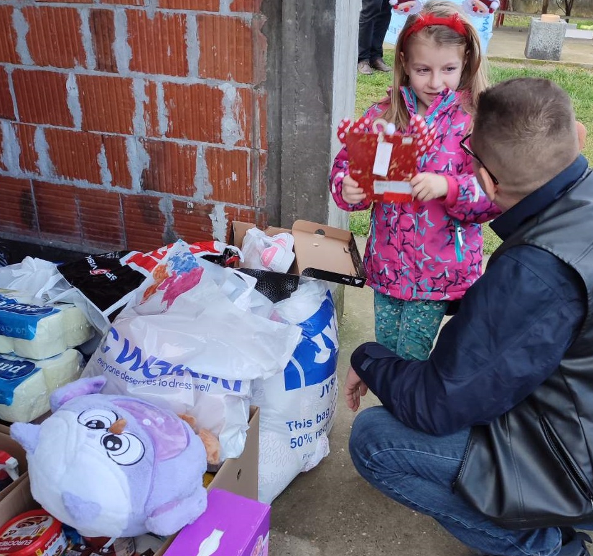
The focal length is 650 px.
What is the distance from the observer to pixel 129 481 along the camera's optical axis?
53.2 inches

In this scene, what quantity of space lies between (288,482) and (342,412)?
20.0 inches

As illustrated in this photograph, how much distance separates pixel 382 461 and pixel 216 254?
0.95 metres

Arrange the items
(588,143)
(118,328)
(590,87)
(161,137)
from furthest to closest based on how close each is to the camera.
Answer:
(590,87) → (588,143) → (161,137) → (118,328)

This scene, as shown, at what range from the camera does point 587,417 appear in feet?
4.48

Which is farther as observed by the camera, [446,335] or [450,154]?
[450,154]

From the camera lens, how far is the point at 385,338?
2.32 metres

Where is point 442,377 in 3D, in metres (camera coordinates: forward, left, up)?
(1.43, -0.33, -0.22)

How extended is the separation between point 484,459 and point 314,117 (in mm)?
1487

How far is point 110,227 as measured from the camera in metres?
3.03

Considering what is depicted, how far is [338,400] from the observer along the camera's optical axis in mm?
2585

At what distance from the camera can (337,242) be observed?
2.30 meters

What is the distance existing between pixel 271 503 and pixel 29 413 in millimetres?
801

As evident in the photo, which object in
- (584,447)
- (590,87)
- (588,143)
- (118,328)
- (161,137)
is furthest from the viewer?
(590,87)

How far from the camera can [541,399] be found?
1.41 metres

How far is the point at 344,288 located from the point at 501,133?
1884 millimetres

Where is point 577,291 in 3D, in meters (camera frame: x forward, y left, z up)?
(1.29, -0.57, -0.03)

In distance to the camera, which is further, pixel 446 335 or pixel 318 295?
pixel 318 295

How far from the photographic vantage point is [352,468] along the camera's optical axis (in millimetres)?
2248

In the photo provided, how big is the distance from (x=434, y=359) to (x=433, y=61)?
0.97 meters

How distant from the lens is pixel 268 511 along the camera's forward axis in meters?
1.49

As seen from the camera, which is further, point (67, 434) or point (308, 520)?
point (308, 520)

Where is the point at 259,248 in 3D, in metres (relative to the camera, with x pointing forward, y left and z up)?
(2.28, 0.13, 0.10)
